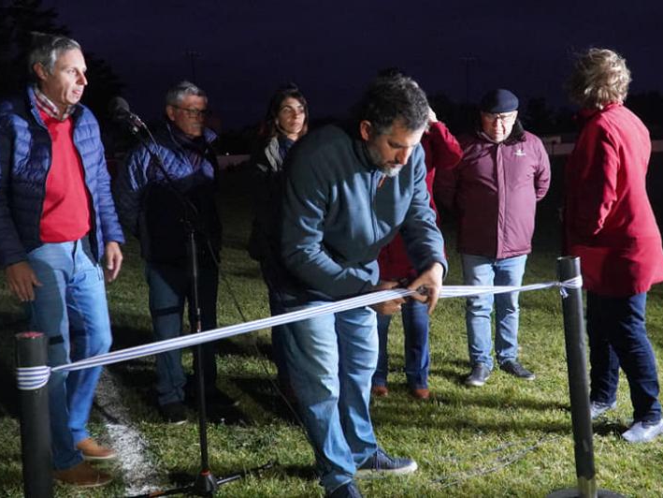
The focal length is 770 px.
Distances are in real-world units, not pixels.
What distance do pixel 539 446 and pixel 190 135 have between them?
8.78ft

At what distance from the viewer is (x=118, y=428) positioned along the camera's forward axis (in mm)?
4717

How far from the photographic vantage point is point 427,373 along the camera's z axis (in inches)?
207

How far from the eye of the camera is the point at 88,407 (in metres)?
4.06

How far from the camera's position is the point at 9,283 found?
135 inches

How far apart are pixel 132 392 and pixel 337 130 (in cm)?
298

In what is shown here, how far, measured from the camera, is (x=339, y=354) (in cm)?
375

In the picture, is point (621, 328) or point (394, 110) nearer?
point (394, 110)

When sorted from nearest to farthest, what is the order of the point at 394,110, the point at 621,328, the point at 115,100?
the point at 394,110, the point at 115,100, the point at 621,328

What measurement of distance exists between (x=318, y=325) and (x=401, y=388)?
2.03 m

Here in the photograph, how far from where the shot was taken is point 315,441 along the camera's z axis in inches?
136

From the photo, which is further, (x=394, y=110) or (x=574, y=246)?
(x=574, y=246)

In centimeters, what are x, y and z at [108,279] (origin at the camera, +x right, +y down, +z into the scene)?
(-117, 16, 410)

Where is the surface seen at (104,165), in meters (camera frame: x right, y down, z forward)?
(-1.14, -0.42, 3.90)

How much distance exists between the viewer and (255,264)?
38.0 feet

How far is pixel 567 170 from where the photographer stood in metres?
4.23

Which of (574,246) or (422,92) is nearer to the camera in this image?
(422,92)

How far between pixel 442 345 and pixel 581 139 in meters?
2.76

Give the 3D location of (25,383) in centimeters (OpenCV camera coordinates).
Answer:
(-85, 37, 218)

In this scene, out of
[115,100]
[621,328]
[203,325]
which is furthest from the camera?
[203,325]

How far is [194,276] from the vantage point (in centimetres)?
355

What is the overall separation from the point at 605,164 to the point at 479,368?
6.26 feet

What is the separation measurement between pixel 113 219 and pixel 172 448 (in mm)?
1319
